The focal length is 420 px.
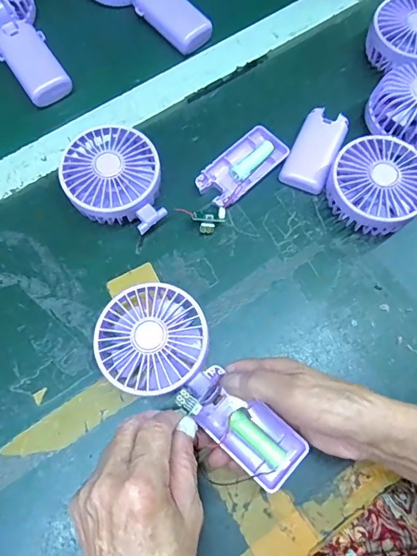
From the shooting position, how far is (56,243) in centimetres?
39.7

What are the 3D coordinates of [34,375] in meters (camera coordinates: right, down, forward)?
(-0.146, 0.082, 0.356)

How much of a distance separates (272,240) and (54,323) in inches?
8.32

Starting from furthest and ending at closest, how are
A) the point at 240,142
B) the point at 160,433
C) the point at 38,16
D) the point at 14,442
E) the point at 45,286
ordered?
the point at 38,16 > the point at 240,142 > the point at 45,286 > the point at 14,442 > the point at 160,433

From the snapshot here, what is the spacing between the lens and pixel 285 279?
0.385 metres

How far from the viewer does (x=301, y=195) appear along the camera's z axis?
416mm

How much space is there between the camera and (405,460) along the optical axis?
0.281m

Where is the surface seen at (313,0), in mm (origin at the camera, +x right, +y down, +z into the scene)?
(122, -323, 496)

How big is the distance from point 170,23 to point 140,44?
0.043 metres

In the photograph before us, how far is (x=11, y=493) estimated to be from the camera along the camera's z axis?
32.5cm

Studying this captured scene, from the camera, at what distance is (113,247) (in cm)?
39.6

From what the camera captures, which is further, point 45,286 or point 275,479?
point 45,286

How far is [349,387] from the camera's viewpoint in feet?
0.926

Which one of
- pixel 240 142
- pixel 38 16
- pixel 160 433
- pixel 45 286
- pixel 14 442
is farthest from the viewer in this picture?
pixel 38 16

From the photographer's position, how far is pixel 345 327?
0.371 m

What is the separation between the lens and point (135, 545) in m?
0.221

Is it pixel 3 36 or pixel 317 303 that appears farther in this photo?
pixel 3 36

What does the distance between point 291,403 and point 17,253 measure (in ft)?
0.915

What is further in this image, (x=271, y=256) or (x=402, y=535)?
(x=271, y=256)

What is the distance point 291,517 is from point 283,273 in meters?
0.197

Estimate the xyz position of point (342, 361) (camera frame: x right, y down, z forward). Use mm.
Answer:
(114, 71, 360)

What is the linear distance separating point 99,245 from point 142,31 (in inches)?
10.44

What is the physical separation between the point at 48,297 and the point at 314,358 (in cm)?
24.0
